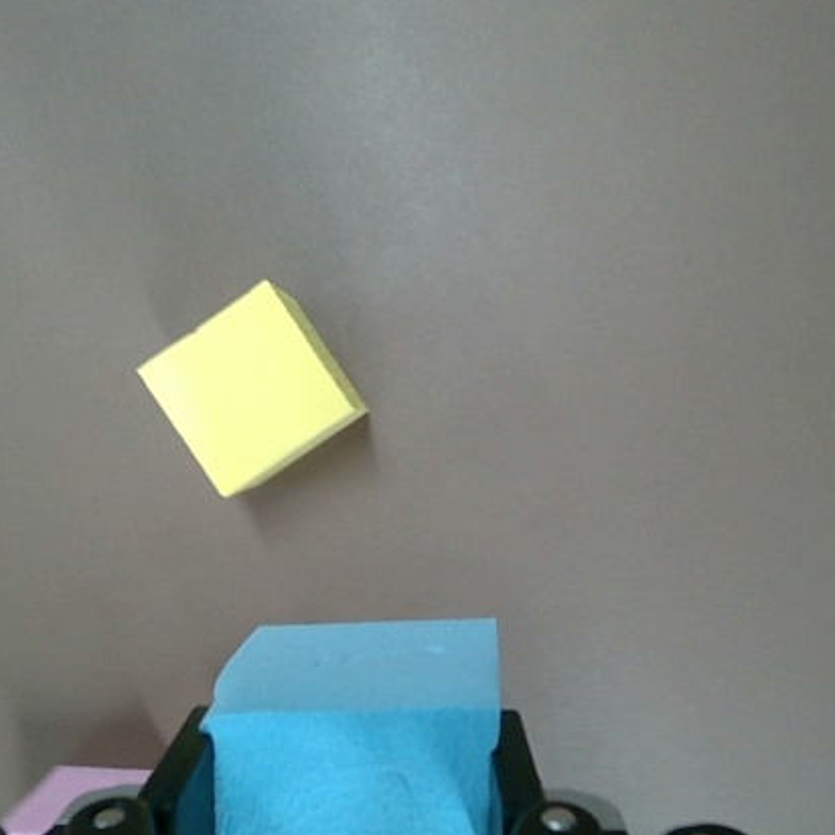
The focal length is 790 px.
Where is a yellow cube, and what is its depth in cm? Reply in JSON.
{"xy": [250, 386], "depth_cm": 30.3}
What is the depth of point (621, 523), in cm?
36.1
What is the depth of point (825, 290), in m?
0.347
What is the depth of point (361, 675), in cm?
15.6
